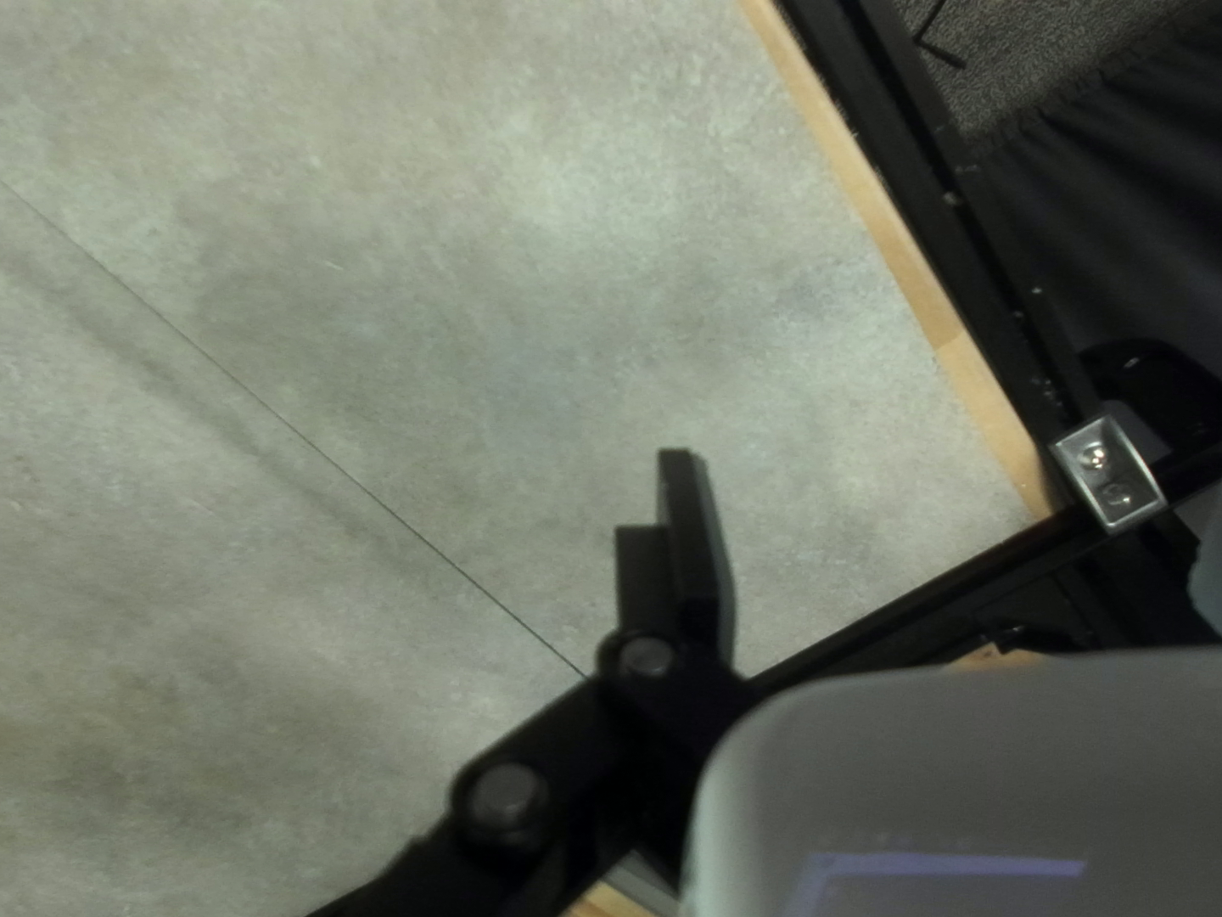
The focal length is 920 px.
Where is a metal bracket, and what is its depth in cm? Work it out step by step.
Position in the image: (1095, 450)
Edges: (1078, 427), (1140, 521)
Apparent size = √((1140 - 1078)² + (521 - 427)²) = 113 px
True size ≈ 3.4 cm
Distance from the camera = focal length · true size / apparent size = 920 · 3.4 / 113 = 27.7 cm
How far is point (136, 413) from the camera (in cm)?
26.2
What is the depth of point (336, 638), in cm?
31.6
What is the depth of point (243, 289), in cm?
24.3
